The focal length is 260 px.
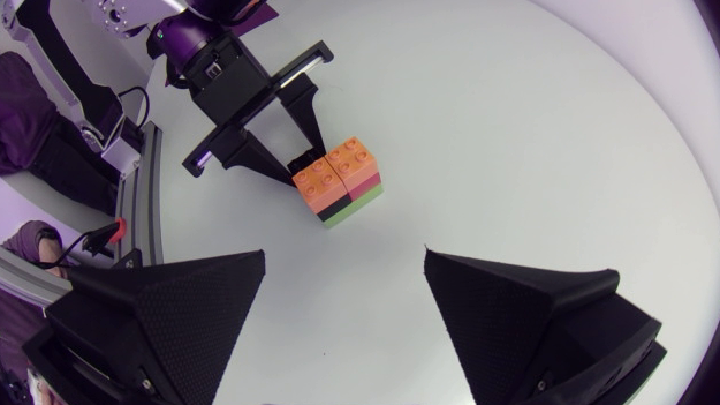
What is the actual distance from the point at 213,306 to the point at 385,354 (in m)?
0.17

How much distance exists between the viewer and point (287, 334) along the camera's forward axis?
0.21m

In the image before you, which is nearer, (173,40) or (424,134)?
(173,40)

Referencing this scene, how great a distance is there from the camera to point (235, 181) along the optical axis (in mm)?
294

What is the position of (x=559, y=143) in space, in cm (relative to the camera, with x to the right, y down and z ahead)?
(23.4, -6.4, 23.5)

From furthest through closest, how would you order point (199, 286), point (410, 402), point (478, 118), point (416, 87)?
point (416, 87), point (478, 118), point (410, 402), point (199, 286)

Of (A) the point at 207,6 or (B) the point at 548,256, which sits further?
(B) the point at 548,256

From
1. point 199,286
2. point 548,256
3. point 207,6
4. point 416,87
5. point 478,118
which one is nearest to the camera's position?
point 199,286

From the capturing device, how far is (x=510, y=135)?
0.827 ft

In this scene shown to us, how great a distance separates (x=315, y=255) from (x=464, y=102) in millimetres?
242

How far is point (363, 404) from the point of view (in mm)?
172

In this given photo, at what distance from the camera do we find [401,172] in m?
0.26

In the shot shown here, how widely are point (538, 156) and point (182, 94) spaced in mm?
640

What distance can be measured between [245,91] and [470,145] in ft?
0.72

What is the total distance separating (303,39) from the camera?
415 millimetres

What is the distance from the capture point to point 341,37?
0.39 m

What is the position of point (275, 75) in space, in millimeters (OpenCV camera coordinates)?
(-68, -103, 188)

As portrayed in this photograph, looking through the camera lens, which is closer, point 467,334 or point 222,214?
point 467,334

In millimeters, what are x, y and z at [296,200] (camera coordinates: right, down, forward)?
(-65, -2, 266)

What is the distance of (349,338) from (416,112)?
0.25 metres

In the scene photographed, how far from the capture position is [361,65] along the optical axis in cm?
34.3

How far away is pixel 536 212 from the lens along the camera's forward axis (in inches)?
8.36

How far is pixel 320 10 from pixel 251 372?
647 millimetres
